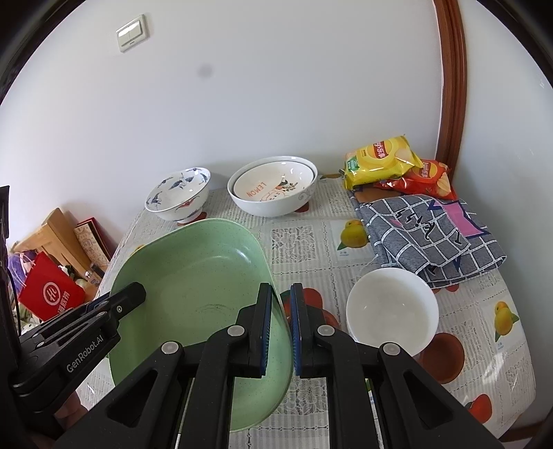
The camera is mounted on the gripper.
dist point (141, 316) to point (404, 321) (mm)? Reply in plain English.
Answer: From point (141, 316) to point (404, 321) it is 308 millimeters.
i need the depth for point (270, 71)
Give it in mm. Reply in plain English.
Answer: Point (270, 71) is at a depth of 382 millimeters.
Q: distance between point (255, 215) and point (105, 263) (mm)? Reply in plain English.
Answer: Going straight from point (255, 215) to point (105, 263) covers 762 millimeters.
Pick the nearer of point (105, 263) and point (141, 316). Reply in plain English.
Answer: Of point (105, 263) and point (141, 316), the shallower in depth is point (141, 316).
